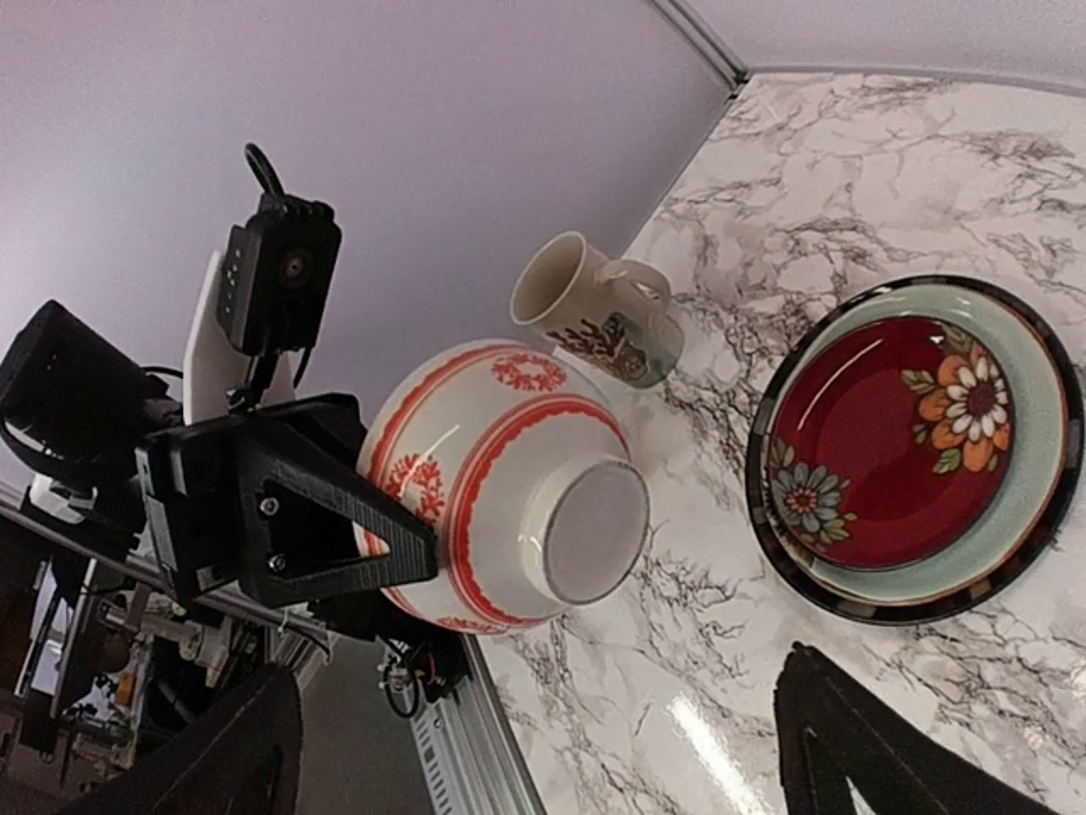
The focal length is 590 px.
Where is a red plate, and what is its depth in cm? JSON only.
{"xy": [891, 428], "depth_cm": 30.0}
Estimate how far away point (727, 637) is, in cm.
35.5
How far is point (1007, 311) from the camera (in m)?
0.254
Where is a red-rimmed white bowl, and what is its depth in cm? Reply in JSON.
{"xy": [496, 442], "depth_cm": 17.4}
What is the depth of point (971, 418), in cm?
25.8
